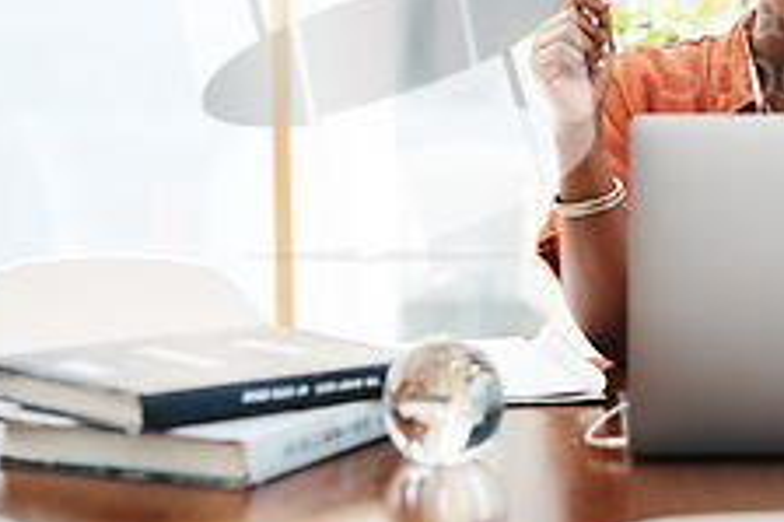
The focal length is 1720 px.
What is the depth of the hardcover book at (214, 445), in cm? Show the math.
Opposite edges: (0, 450), (384, 441)
Real size ≈ 27.2 cm
Size in pixels = √((384 - 0)² + (450 - 441)²) = 384 px
Distance = focal length × real size / size in pixels = 1720 × 27.2 / 384 = 121.8 cm
